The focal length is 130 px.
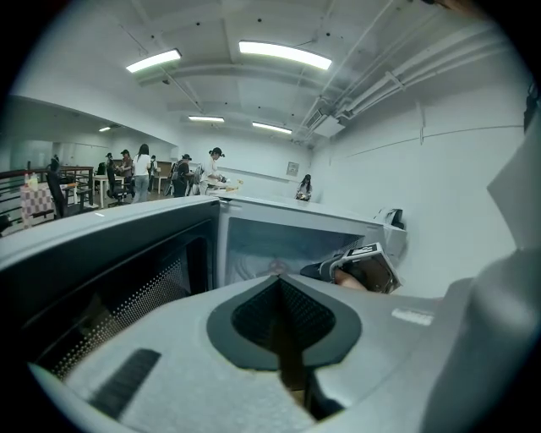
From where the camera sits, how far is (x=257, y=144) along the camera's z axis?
4.669 m

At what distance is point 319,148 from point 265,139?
2139mm

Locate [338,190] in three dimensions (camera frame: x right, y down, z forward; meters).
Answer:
(1.629, -0.603, 3.001)

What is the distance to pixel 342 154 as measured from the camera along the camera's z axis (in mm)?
2942

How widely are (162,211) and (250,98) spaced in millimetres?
4406

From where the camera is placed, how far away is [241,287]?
0.274ft

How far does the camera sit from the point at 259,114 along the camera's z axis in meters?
3.680

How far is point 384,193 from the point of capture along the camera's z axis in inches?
66.44

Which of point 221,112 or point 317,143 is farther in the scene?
point 317,143

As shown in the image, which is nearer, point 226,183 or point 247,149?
point 226,183

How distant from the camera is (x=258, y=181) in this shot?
507.1cm

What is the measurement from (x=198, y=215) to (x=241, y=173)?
17.077 feet

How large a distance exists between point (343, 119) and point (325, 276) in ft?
11.701

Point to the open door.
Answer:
[109, 271]

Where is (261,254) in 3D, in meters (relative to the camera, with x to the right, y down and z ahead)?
(-0.044, 0.142, 0.445)

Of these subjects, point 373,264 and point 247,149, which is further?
point 247,149

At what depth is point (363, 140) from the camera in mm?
2218

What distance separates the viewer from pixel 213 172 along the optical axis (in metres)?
2.473
